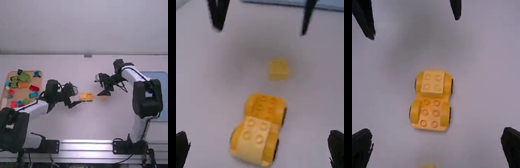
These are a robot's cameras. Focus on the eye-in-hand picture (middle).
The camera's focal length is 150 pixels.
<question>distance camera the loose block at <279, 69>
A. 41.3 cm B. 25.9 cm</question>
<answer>B</answer>
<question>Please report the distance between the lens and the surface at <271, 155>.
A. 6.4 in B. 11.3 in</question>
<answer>A</answer>
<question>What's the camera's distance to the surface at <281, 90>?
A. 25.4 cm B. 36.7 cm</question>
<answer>A</answer>
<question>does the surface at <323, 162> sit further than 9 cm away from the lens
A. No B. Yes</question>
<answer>B</answer>
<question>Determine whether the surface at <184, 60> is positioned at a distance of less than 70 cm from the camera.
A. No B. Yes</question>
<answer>B</answer>
